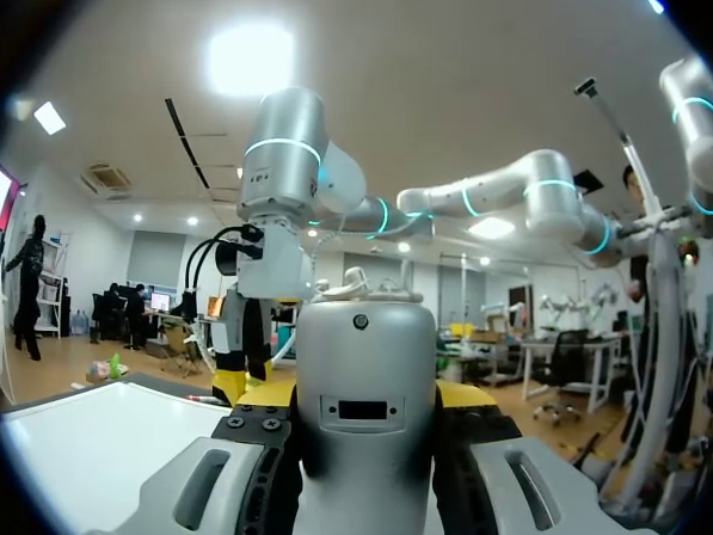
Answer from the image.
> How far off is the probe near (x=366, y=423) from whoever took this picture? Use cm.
6.7 centimeters
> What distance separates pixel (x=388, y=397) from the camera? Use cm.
6.9 centimeters
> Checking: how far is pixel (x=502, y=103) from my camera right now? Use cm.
146.8 centimeters
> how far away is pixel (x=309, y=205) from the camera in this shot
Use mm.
274 millimeters
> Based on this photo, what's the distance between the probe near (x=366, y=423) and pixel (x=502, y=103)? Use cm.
228.1 centimeters
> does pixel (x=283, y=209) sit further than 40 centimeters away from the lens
No
